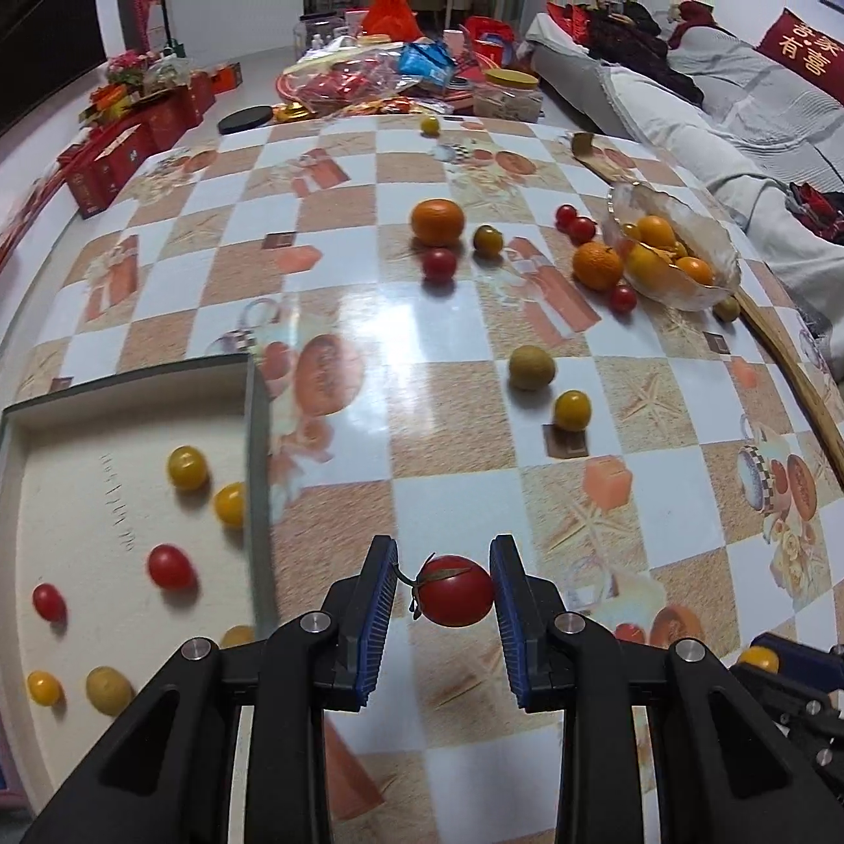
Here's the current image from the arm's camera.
Query: Before I do anything, I need to know how wide the greenish-brown round fruit located at x=531, y=367 is.
Result: 1.0 in.
Query: Between the grey-walled tray located at x=255, y=455 and the greenish-brown round fruit located at x=531, y=367, what's closest to the camera?
Result: The grey-walled tray.
Query: How far away does the checkered table located at x=375, y=364 sit from the point where this was shot?
Result: 8.7 in.
Query: How far does the camera sit from the yellow tomato located at x=571, y=411?
Result: 7.9 in.
Query: Compute the depth of the red cherry tomato located at x=458, y=589 in camera coordinates.
Result: 4.4 in.
Query: In the actual world, the grey-walled tray located at x=255, y=455 is how far from the greenish-brown round fruit located at x=531, y=367?
Result: 5.7 in.
